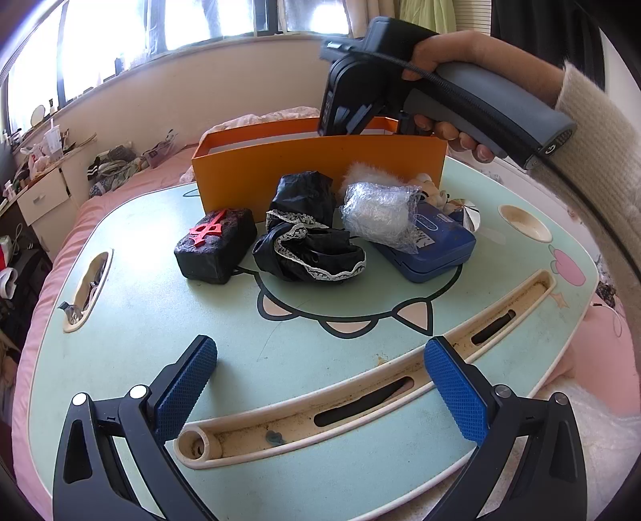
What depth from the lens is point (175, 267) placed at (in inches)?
6.30

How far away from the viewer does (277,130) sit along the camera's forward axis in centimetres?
25.5

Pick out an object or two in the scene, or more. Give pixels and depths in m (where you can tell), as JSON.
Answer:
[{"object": "orange box", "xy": [321, 168]}, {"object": "mint-green lap table", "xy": [200, 321], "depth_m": 0.126}, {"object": "red emblem", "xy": [208, 229], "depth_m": 0.143}, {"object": "small plush", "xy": [433, 192], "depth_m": 0.186}, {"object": "blue case", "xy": [437, 249], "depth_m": 0.137}]

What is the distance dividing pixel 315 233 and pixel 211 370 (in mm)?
91

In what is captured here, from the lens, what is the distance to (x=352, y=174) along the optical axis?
0.576ft

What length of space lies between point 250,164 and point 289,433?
0.547ft

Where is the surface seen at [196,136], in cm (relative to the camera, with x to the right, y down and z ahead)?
(-63.2, -68.7, 102.8)

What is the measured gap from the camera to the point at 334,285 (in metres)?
0.144

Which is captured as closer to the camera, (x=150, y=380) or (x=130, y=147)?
(x=150, y=380)

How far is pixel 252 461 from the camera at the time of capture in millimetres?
73

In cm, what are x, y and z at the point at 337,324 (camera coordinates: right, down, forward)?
(0.9, 2.8, 12.4)

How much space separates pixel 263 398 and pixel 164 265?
13.1cm

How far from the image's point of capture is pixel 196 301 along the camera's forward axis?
0.446 feet

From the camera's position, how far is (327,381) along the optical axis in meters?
0.101

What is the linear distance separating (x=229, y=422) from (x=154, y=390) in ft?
0.123

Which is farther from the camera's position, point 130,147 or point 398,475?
point 130,147

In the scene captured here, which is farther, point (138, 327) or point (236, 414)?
point (138, 327)

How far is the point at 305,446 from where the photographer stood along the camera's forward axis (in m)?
0.079
